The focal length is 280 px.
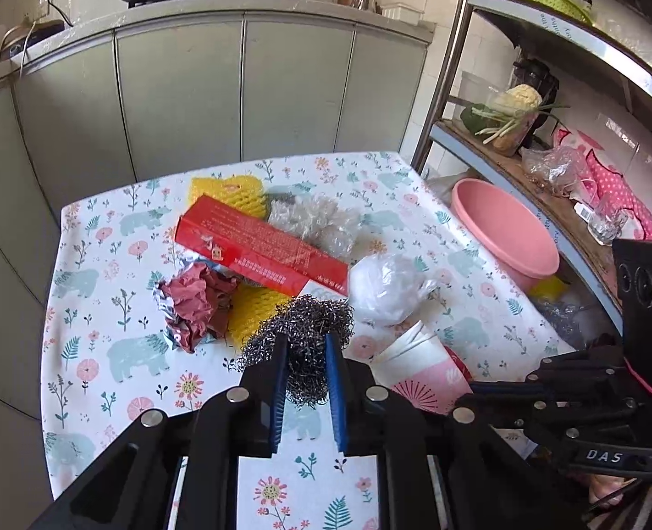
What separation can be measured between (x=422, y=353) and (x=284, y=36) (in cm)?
96.3

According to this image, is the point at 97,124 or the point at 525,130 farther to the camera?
the point at 97,124

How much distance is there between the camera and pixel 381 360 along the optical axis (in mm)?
160

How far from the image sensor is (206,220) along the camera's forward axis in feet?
0.620

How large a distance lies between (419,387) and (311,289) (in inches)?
4.15

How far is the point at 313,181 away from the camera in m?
0.368

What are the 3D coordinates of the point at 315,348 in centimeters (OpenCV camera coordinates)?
(-0.5, 4.0, 13.3)

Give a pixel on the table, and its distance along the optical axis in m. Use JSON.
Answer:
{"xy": [95, 363], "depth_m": 0.160}

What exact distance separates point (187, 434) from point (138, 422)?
1.5 centimetres

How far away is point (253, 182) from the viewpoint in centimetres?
28.1

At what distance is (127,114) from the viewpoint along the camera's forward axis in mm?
622

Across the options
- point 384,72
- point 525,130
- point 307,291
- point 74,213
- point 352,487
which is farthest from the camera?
point 384,72

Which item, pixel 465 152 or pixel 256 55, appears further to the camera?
pixel 256 55

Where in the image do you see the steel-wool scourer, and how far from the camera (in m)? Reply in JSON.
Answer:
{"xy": [305, 326], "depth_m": 0.140}

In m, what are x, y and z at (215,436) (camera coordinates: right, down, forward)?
(-0.028, 0.044, 0.059)

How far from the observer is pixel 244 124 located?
0.865m

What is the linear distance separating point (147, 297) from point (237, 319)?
0.298ft

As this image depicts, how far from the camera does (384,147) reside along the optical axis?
123.9cm

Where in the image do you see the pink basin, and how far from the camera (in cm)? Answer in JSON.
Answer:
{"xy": [502, 230], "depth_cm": 49.4}

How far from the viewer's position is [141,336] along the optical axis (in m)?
0.188

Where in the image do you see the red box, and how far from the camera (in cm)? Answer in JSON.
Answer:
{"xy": [260, 245], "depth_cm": 20.1}
